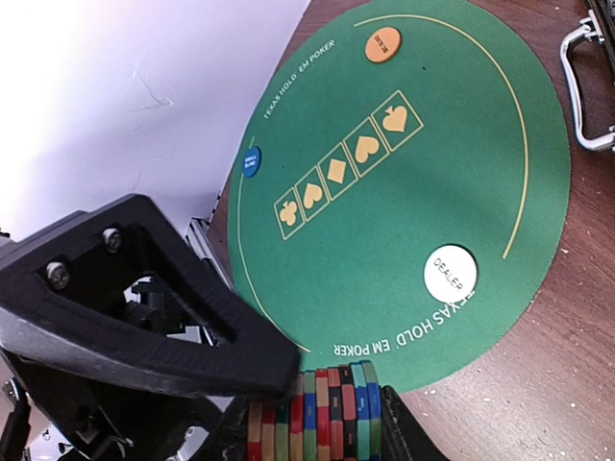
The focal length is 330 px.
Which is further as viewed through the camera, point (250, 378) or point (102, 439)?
point (102, 439)

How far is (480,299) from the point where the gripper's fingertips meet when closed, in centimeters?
19.3

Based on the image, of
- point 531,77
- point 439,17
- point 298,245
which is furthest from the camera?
point 298,245

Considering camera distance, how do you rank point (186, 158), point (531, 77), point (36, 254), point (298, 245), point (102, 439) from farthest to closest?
point (186, 158)
point (298, 245)
point (531, 77)
point (102, 439)
point (36, 254)

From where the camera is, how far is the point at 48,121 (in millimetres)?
407

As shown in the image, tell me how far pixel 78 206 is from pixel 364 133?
546 mm

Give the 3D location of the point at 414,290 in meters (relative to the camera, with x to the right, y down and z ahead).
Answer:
(0.091, 0.056, 0.278)

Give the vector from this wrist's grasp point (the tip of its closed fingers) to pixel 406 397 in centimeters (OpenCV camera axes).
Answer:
(8.6, 10.2, 17.4)

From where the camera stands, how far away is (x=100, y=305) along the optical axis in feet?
0.254

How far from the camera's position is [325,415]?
72 mm

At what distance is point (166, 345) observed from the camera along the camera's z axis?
0.207ft

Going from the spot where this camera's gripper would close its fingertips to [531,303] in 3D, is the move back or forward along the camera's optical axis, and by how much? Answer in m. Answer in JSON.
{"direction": "forward", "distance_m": 0.111}

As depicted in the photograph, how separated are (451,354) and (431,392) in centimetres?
4.1

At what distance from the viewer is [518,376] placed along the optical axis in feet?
0.654

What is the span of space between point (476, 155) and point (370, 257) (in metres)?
0.141

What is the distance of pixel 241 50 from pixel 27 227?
543mm

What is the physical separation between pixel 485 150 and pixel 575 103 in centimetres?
8.9

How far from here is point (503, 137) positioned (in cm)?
23.1

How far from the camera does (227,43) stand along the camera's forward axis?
0.476 metres

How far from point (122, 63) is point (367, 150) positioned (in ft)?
1.366

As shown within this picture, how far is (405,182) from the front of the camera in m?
0.298

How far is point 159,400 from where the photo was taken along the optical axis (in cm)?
12.9

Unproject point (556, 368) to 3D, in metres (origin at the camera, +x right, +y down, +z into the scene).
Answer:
(0.181, 0.104, 0.178)

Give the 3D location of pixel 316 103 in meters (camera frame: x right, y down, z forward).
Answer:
(0.006, -0.164, 0.409)

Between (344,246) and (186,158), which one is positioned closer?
(344,246)

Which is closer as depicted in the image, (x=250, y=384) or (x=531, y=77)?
(x=250, y=384)

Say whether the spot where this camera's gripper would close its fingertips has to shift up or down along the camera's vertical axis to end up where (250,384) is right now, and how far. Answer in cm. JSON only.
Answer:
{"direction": "up", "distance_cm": 2.2}
